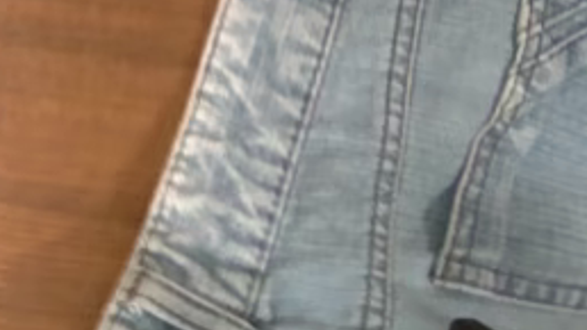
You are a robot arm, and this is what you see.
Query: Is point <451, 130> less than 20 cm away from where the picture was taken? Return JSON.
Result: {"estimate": false}
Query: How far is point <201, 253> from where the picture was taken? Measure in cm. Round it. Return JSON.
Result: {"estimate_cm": 25}
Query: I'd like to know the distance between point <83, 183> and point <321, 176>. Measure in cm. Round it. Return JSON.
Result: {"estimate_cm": 8}
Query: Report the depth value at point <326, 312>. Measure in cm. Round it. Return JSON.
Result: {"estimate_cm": 27}
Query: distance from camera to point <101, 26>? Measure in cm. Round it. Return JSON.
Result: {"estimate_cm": 24}
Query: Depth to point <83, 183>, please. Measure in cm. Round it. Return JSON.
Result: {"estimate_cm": 24}
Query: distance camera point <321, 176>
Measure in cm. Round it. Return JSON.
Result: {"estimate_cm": 27}
